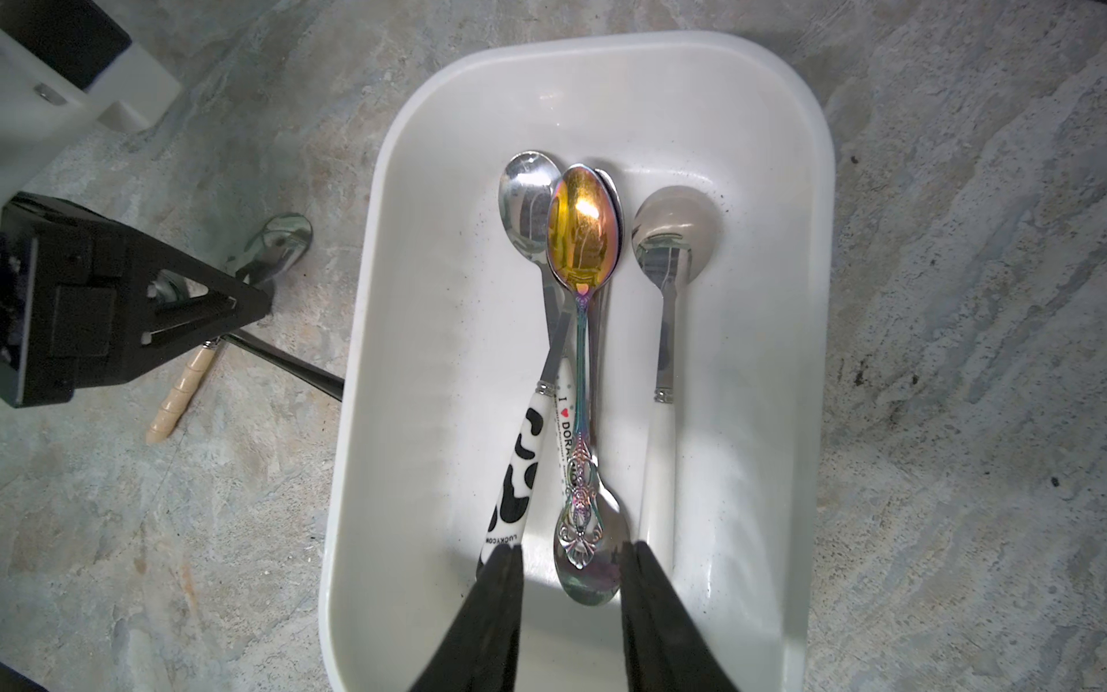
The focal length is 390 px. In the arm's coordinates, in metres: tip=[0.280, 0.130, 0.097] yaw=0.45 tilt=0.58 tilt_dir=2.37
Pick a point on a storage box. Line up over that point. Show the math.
Storage box: at (383, 299)
Spot straight below the gripper: (605, 473)
Error right in the picture ≈ -0.086 m
Error up in the picture ≈ 0.072 m
Picture right, in the arm's axes = (cos(yaw), sin(yaw)) = (cos(0.45), sin(0.45)) = (0.900, 0.435)
Picture up, in the arm's axes = (-sin(yaw), cos(yaw)) = (-0.435, 0.900)
Move = error right × picture right + error up × picture up = -0.086 × (0.900, 0.435) + 0.072 × (-0.435, 0.900) = (-0.109, 0.027) m
Goal = tip + move = (0.280, 0.130) + (-0.109, 0.027) = (0.171, 0.157) m
Length of the move = √((-0.109)² + 0.027²) = 0.112 m
Lined up before moving (within 0.02 m)? 0.112 ≥ 0.02, so no
